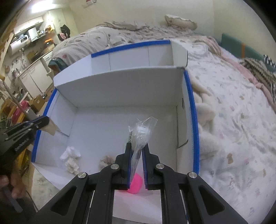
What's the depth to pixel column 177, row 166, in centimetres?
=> 20.0 centimetres.
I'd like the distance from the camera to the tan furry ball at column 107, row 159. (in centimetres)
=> 22.9 centimetres.
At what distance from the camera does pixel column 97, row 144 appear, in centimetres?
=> 26.0 centimetres.
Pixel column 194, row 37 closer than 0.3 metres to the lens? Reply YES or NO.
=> NO.
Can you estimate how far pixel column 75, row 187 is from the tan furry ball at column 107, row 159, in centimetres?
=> 18.7 centimetres.
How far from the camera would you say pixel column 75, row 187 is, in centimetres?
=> 5.1 centimetres.
